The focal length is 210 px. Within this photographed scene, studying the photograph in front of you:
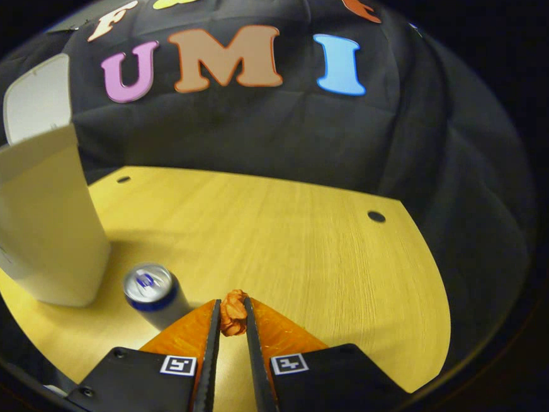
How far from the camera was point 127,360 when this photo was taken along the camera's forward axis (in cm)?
4.2

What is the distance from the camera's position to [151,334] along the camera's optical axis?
0.177m

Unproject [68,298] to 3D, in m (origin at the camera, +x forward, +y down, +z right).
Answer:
(0.148, 0.138, -0.281)

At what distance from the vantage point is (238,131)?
0.663 meters

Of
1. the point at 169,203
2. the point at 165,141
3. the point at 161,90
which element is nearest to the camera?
the point at 169,203

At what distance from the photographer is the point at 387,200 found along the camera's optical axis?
0.622 meters

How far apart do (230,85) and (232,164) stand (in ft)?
1.084

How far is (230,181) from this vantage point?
0.624m

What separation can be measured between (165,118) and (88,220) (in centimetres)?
57.2

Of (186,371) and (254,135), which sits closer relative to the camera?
(186,371)

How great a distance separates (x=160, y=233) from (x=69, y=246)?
0.684ft

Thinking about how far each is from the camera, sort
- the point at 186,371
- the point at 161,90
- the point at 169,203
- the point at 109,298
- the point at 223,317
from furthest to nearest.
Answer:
the point at 161,90 > the point at 169,203 > the point at 109,298 > the point at 223,317 > the point at 186,371

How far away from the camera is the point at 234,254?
1.112ft

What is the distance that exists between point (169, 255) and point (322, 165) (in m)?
0.592

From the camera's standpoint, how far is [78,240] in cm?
18.5

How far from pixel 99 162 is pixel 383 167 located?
3.957 feet

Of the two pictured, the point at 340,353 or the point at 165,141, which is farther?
the point at 165,141

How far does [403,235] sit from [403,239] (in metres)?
0.022

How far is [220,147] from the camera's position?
695 millimetres

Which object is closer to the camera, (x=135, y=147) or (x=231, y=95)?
(x=231, y=95)

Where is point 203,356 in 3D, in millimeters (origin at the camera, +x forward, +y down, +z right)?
(62, 73, -27)

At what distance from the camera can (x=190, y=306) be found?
0.232 m

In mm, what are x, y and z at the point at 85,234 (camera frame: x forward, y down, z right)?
(208, 38, -274)
